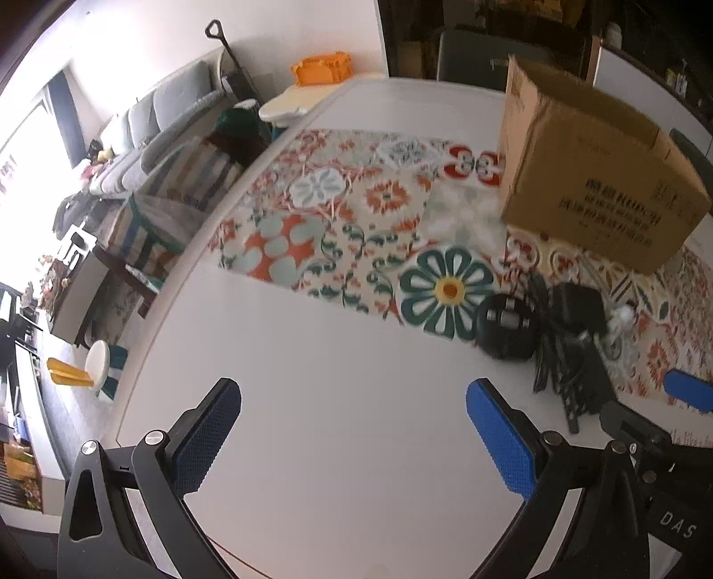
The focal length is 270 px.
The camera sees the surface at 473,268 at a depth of twenty-four centimetres.
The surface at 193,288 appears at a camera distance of twenty-eight centimetres.
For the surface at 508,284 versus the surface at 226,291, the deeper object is the surface at 226,291.
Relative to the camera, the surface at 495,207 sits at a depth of twenty-six centimetres.
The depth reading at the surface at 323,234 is twenty-eight centimetres.
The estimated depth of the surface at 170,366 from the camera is twenty-four centimetres.
